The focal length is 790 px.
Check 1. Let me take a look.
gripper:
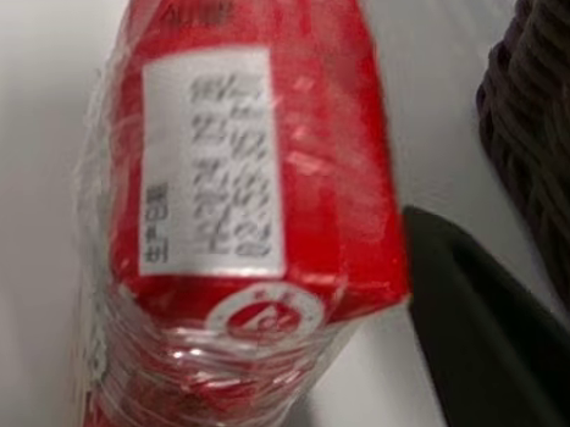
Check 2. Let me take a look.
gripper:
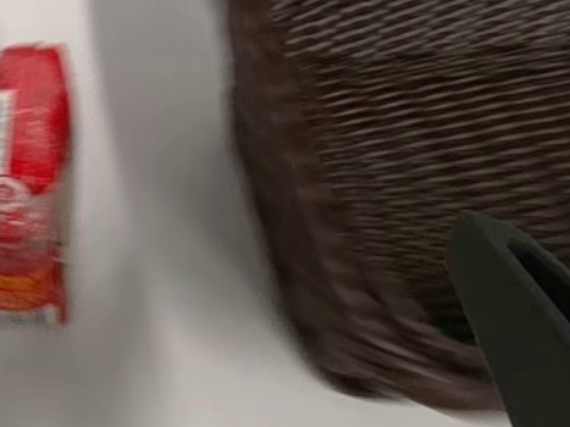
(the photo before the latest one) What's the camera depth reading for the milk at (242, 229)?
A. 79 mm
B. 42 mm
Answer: A.
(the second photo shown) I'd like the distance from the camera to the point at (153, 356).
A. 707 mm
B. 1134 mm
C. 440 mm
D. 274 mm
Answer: D.
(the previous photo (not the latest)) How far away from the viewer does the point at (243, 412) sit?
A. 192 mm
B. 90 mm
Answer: B.
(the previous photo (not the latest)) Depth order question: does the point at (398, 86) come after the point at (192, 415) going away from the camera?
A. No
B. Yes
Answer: B.
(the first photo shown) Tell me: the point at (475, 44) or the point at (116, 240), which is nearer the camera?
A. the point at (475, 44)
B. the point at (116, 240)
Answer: B.
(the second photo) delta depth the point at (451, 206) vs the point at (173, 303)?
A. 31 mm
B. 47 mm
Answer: B.
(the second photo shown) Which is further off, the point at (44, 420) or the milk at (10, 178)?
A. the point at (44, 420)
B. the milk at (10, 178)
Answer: A.
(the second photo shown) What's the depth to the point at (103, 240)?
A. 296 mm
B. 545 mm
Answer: A.
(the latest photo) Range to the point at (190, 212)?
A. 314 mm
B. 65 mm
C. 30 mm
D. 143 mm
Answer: A.
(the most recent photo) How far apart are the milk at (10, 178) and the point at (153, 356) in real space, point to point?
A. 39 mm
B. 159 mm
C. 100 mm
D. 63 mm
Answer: C.
